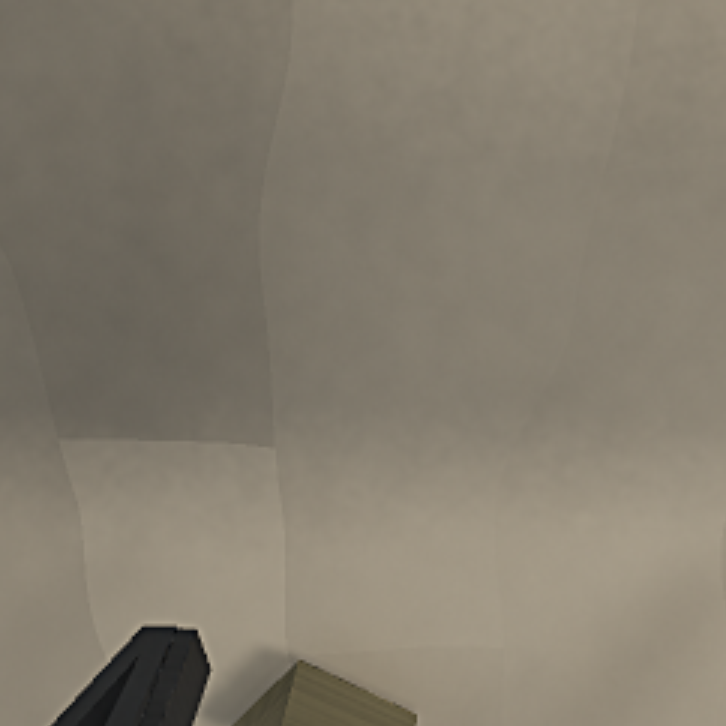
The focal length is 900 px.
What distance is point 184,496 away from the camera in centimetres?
14.6

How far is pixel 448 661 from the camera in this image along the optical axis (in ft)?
0.522

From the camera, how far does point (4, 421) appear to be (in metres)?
0.143

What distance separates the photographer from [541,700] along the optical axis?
16.2 cm

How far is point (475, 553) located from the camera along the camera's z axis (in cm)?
14.3
